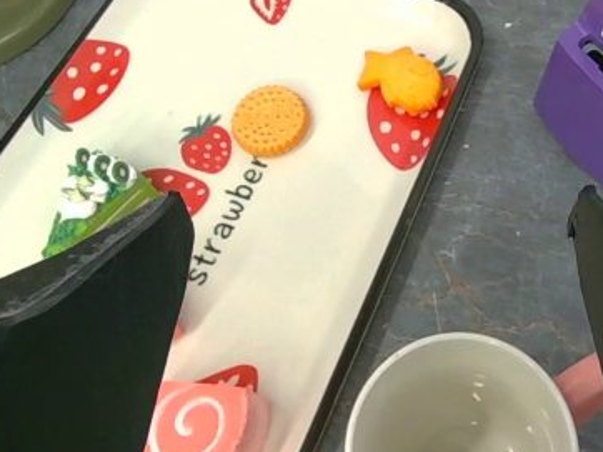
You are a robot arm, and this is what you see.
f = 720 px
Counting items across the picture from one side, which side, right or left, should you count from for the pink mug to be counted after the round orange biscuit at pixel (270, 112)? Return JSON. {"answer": "left"}
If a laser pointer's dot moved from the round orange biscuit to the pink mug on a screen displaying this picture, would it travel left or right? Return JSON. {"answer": "right"}
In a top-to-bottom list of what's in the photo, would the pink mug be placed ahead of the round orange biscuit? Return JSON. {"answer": "no"}
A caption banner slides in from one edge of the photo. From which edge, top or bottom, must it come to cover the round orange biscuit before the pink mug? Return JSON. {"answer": "top"}
